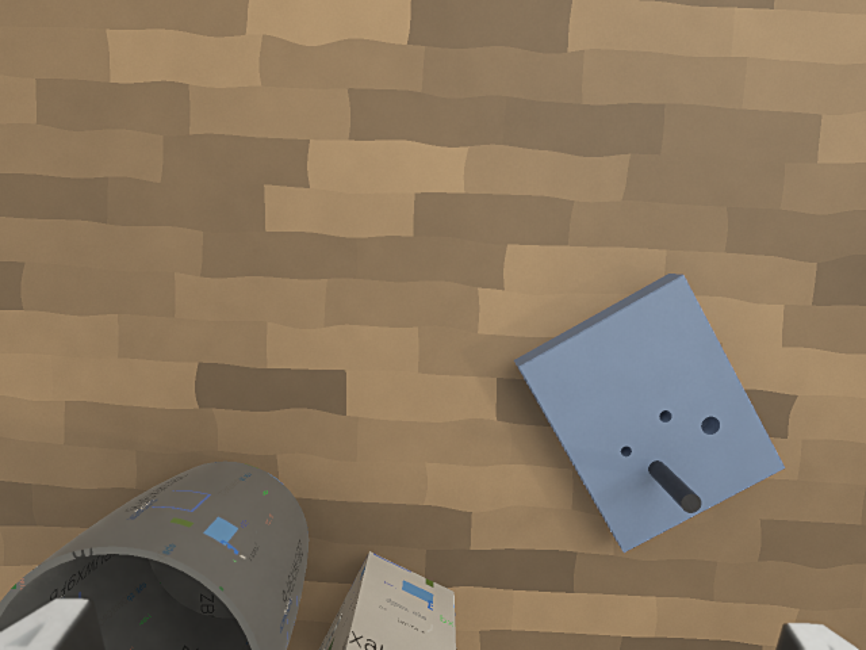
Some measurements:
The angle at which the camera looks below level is 83 degrees.
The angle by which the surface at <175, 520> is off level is 89 degrees.
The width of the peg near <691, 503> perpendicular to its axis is 0.7 cm.
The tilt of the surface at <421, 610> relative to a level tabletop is 90 degrees.
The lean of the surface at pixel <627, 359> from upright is 90 degrees.
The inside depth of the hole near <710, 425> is 0.9 cm.
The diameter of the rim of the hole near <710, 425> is 0.7 cm.
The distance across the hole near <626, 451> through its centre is 0.4 cm.
